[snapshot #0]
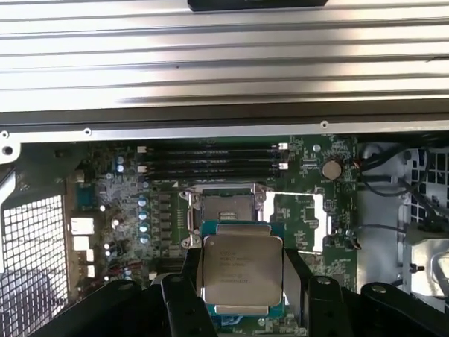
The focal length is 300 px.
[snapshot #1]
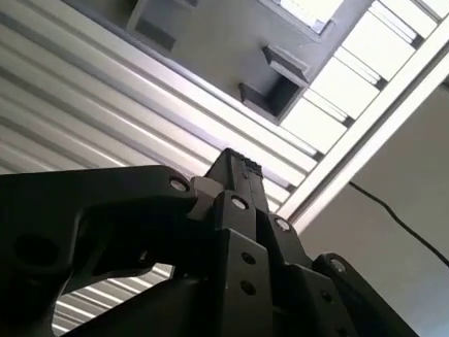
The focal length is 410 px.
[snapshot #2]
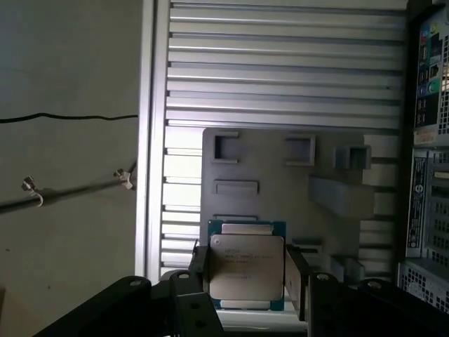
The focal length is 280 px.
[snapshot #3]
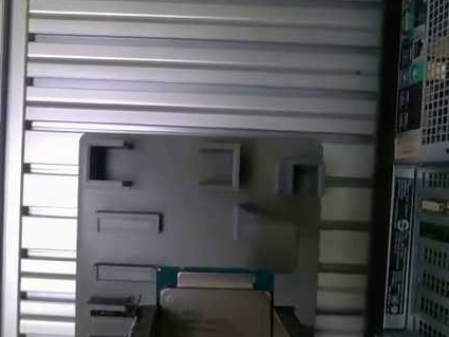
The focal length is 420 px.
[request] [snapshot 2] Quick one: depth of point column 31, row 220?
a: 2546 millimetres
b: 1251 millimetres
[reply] b
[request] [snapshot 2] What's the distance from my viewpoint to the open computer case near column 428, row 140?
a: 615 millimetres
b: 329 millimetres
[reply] b
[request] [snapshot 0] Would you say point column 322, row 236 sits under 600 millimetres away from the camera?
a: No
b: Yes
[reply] b
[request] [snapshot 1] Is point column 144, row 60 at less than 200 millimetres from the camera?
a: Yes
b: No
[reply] b
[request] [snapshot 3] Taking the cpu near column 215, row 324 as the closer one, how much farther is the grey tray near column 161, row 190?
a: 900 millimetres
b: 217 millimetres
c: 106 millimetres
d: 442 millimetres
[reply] b
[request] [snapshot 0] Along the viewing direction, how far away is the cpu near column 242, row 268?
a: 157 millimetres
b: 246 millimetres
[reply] a
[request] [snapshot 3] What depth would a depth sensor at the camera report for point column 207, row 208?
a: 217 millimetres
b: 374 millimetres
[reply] b
